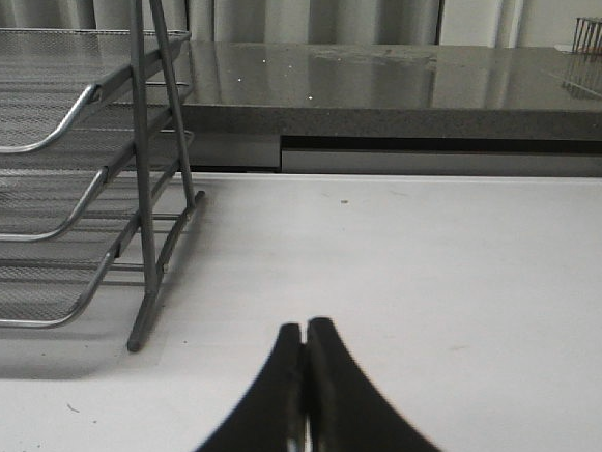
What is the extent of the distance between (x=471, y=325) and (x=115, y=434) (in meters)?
0.276

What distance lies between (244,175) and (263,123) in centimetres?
7.7

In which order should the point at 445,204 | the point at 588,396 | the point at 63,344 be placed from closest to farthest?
the point at 588,396, the point at 63,344, the point at 445,204

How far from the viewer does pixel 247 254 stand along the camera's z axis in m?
0.512

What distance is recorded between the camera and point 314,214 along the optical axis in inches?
23.38

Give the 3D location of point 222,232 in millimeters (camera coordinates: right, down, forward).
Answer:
(-85, 7, 551)

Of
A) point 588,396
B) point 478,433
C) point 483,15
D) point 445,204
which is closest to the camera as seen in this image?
point 478,433

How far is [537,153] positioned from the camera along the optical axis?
2.263 feet

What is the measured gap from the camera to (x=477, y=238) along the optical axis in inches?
21.55

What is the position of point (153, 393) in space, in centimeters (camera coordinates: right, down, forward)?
(-9.9, 11.3, 34.8)

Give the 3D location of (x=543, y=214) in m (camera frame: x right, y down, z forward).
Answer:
(0.285, -0.014, 0.604)

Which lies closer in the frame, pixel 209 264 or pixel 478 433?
pixel 478 433

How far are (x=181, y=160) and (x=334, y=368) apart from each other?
0.483 metres

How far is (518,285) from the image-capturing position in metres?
0.470

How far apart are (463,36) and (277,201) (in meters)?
0.771

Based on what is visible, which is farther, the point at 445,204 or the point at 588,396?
the point at 445,204

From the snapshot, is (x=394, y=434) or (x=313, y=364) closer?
(x=394, y=434)

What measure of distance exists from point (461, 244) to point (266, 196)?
9.43 inches

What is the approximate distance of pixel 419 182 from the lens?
67.9cm

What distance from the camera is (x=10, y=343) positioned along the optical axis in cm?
38.9

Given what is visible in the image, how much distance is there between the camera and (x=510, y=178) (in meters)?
0.696

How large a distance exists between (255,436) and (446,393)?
1.022ft

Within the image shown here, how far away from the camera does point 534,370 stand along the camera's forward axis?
0.373 meters
